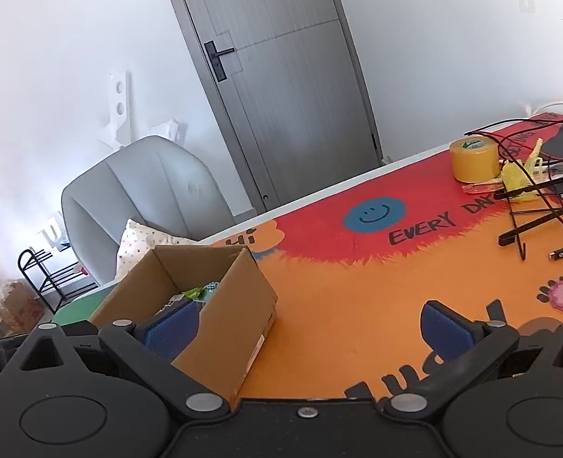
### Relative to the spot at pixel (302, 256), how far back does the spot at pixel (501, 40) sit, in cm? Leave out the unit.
21.0

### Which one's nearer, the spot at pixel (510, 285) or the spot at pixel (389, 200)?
spot at pixel (510, 285)

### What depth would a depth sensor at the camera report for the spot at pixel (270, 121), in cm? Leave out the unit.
193.8

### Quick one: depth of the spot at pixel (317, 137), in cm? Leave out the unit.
202.7

